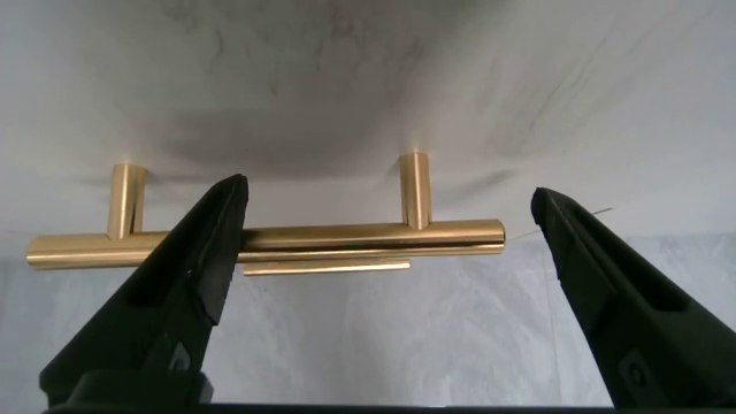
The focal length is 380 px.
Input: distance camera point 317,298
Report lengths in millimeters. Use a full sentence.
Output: From the viewpoint of this photo, point 317,298 is 510 millimeters away.
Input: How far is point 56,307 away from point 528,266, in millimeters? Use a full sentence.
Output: Taking depth into account, point 56,307 and point 528,266 are 648 millimeters apart.
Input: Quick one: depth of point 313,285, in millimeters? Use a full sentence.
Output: From the lens, point 313,285 is about 513 millimeters away.
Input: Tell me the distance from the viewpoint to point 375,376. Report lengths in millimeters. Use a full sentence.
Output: From the viewpoint of this photo, point 375,376 is 506 millimeters away.
